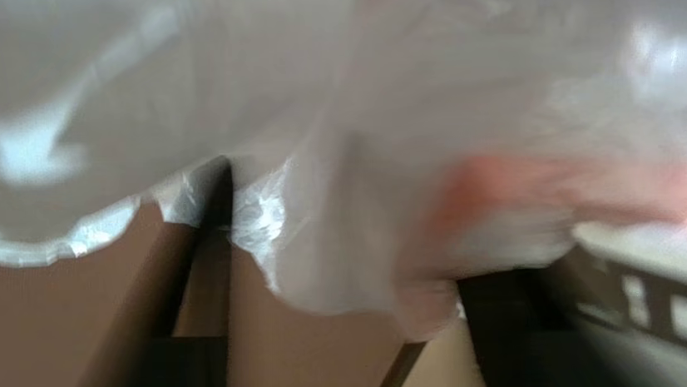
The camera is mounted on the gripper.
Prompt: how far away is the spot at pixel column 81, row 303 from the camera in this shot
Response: ~31.8 centimeters

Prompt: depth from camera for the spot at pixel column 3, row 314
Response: ~29.2 centimeters

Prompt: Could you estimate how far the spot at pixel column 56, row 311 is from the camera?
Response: ~31.0 centimeters

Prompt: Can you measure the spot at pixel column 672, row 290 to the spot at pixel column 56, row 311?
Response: ~41.5 centimeters

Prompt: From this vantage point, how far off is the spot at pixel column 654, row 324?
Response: ~47.4 centimeters

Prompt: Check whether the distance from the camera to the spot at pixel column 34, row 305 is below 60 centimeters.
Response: yep

